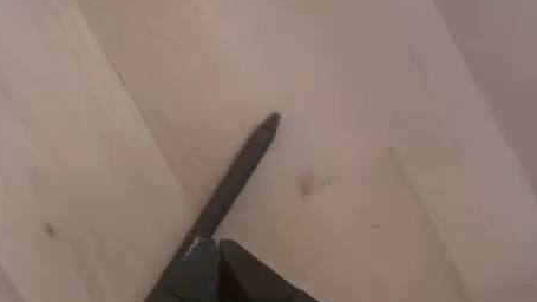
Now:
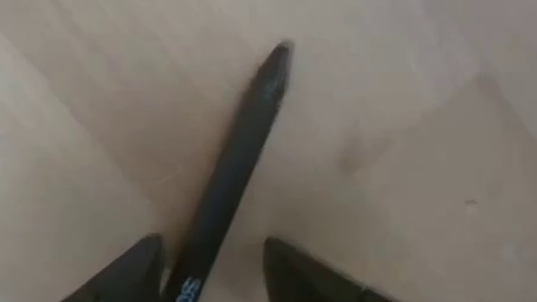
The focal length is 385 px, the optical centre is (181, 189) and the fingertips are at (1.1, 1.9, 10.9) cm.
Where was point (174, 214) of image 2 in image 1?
[195, 199]
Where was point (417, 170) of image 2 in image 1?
[345, 202]
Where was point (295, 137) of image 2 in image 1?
[274, 168]
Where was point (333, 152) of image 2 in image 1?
[296, 182]
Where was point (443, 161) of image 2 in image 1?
[361, 199]
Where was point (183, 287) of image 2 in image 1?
[195, 240]
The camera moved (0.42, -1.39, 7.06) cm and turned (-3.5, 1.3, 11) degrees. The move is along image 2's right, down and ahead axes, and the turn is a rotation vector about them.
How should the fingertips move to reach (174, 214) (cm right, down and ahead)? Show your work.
In image 1: (195, 199)
Lens distortion: small
Without the rotation = (195, 199) rotated by (3.5, -1.3, -11) degrees = (186, 174)
Parallax in y = 174 - 214 = -40 px
Pixels from centre = 174 - 189 = -15 px
Depth = (focal length * move down - pixels from centre * move ahead) / parallax = (385 * (-1.39) - (-15) * 7.06) / (-40) = (-535.15 - (-105.9)) / (-40) = -429.25 / (-40) = 10.7 cm
Right of the camera = (x - centre x) * depth / focal length = (174 - 181) * 10.7 / 385 = -0.2 cm
Down from the camera = (y - centre y) * depth / focal length = (214 - 189) * 10.7 / 385 = 0.7 cm
From the fingertips = (right, down, depth) - fingertips = (-0.2, 0.7, 10.7) - (1.1, 1.9, 10.9) = (-1.3, -1.2, -0.2) cm
Between the fingers? maybe
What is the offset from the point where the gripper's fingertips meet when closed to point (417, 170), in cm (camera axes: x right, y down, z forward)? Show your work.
In image 1: (345, 202)
Lens distortion: small
Without the rotation = (345, 202) rotated by (3.5, -1.3, -11) degrees = (332, 148)
Parallax in x = 332 - 417 = -85 px
Pixels from centre = 332 - 181 = 151 px
Depth = (focal length * move right - pixels from centre * move ahead) / parallax = (385 * 0.42 - 151 * 7.06) / (-85) = (161.7 - 1066.06) / (-85) = -904.36 / (-85) = 10.6 cm
Right of the camera = (x - centre x) * depth / focal length = (417 - 181) * 10.6 / 385 = 6.5 cm
Down from the camera = (y - centre y) * depth / focal length = (170 - 189) * 10.6 / 385 = -0.5 cm
From the fingertips = (right, down, depth) - fingertips = (6.5, -0.5, 10.6) - (1.1, 1.9, 10.9) = (5.4, -2.4, -0.3) cm
Between the fingers? no
